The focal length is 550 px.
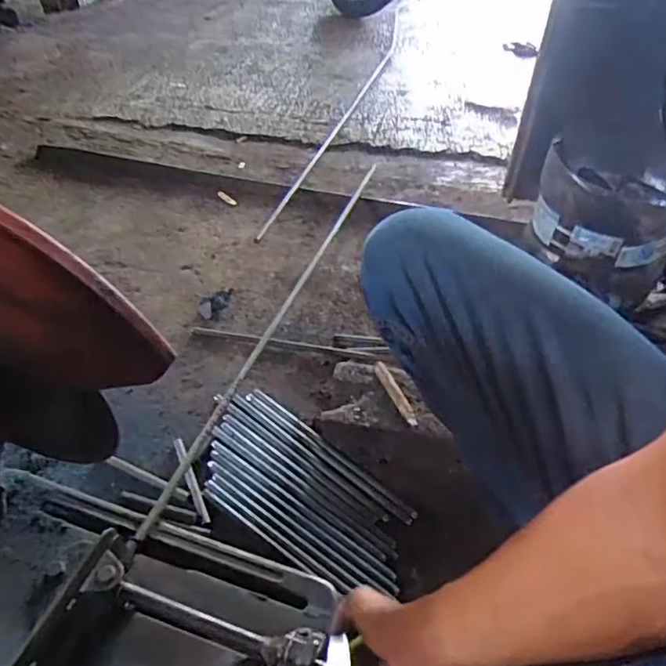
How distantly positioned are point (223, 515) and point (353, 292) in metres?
0.510

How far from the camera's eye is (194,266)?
1.118 metres

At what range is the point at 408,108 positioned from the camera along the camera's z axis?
1.859m

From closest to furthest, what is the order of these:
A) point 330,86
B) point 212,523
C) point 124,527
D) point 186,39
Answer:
point 124,527 → point 212,523 → point 330,86 → point 186,39

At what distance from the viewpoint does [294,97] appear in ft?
6.170

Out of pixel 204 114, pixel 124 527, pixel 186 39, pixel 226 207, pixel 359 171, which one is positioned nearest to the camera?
pixel 124 527

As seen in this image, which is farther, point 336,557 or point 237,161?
point 237,161

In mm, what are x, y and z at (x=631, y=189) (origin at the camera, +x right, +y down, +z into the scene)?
(546, -263, 1013)

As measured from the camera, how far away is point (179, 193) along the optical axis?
1.326 meters

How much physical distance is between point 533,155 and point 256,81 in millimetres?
1292

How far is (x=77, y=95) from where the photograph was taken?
71.00 inches

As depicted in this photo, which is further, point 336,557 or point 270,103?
point 270,103

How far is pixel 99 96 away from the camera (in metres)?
1.829

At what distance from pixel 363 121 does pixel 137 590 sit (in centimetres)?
151.4

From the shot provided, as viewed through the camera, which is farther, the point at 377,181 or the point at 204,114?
the point at 204,114

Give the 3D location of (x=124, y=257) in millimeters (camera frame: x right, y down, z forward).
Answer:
(-433, -157, 1148)

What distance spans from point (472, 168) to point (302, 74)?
98.6 cm

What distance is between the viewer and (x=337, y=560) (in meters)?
0.680

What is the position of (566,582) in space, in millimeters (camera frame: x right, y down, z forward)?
(129, 138, 305)

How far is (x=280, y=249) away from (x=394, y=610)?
32.77 inches

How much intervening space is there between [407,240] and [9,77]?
2021 millimetres

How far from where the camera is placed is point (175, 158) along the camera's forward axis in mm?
1472

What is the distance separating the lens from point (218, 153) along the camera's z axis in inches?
59.28
